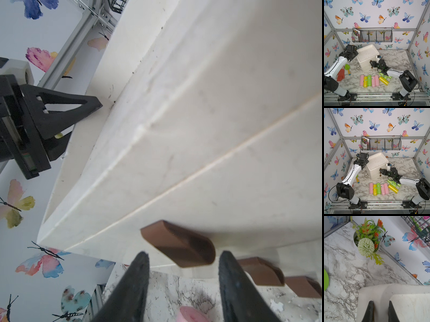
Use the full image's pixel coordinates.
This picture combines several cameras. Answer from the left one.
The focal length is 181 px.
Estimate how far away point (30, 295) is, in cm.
50.4
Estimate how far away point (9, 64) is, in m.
0.20
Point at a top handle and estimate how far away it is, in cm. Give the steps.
Location: (179, 242)
Endpoints: (142, 228), (213, 261)
Apparent size = √((213 - 142)² + (261 - 228)²) = 78 px
Actual size ≈ 4.0 cm
Depth = focal length · actual size / apparent size = 181 · 4.0 / 78 = 9.3 cm
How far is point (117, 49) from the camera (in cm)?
20.4
